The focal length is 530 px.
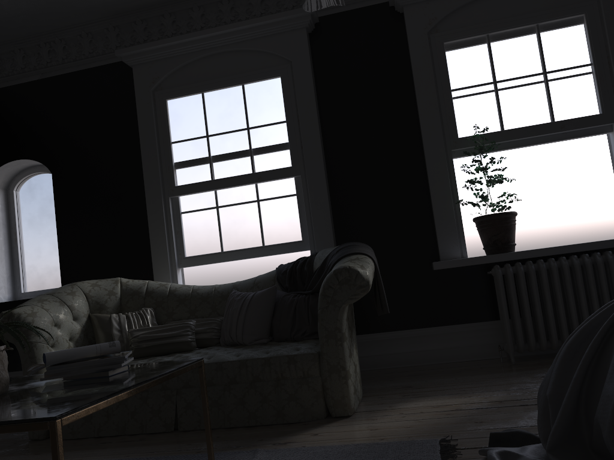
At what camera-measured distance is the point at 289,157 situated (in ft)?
16.9

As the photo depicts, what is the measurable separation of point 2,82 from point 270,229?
3.55 metres

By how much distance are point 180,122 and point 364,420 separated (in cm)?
356

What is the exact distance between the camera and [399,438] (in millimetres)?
2762

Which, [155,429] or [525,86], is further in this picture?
[525,86]

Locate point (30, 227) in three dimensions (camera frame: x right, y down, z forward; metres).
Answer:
(-3.20, -0.15, 6.15)

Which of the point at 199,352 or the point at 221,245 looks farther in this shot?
the point at 221,245

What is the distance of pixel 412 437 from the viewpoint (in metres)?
2.75

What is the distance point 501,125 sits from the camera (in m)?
4.76

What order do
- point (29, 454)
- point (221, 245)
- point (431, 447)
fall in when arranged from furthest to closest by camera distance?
1. point (221, 245)
2. point (29, 454)
3. point (431, 447)

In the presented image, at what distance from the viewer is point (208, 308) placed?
4.57m

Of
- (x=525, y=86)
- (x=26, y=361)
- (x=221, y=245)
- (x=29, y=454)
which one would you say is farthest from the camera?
(x=221, y=245)

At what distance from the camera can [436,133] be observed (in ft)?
15.8

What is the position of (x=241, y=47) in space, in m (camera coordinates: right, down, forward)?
(-0.64, -1.91, 5.25)

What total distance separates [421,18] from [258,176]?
6.92 feet

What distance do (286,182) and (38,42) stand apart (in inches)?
126

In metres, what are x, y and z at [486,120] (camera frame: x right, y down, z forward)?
(1.62, -1.09, 4.80)

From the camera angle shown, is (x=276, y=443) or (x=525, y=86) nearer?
(x=276, y=443)

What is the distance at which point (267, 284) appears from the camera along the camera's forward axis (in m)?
4.50

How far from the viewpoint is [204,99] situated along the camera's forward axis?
535 cm

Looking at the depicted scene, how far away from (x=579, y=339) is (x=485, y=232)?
7.91 ft

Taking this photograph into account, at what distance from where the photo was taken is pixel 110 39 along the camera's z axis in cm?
563

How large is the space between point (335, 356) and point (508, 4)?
3615mm
